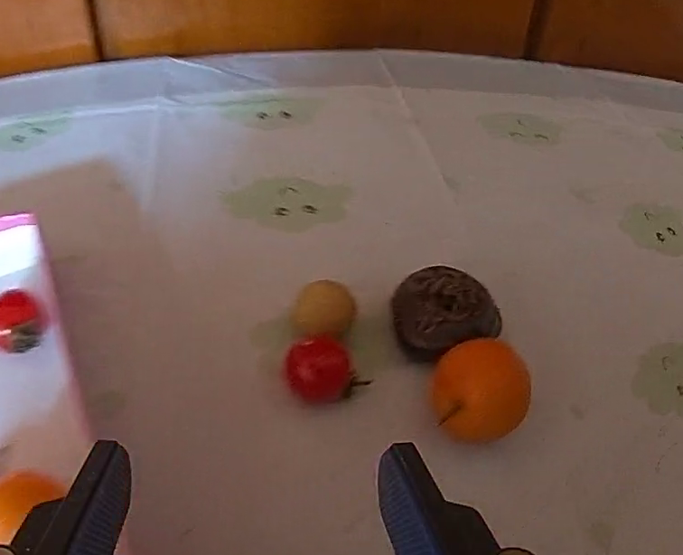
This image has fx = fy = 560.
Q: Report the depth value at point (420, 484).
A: 3.9in
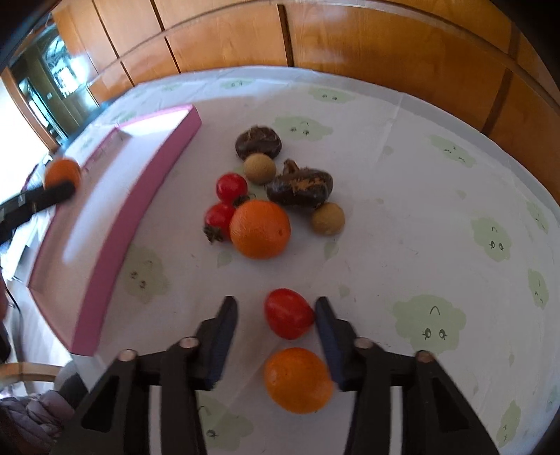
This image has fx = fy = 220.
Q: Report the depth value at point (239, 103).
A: 10.0in
